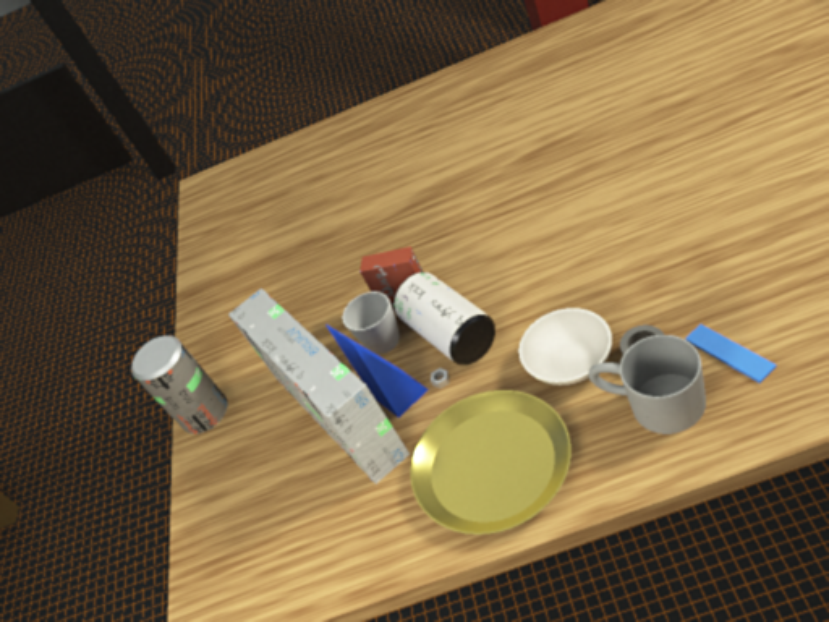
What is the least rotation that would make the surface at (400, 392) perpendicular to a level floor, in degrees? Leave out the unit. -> 0
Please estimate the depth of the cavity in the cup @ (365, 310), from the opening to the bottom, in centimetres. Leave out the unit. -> 5.2
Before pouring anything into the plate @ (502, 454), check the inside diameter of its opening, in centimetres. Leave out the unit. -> 16.8
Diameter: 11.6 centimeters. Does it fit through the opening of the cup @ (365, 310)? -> No.
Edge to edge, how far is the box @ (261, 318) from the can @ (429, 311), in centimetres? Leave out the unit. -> 10.6
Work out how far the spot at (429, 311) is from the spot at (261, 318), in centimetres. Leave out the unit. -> 19.2
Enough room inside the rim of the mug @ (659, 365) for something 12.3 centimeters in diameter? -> No.
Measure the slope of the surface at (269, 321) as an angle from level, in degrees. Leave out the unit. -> 0
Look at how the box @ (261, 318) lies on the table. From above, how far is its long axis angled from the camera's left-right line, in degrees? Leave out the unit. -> 52
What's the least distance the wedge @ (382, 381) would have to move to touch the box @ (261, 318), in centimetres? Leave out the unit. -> 1.8
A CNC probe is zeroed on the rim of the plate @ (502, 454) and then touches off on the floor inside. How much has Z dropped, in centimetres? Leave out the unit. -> 1.2
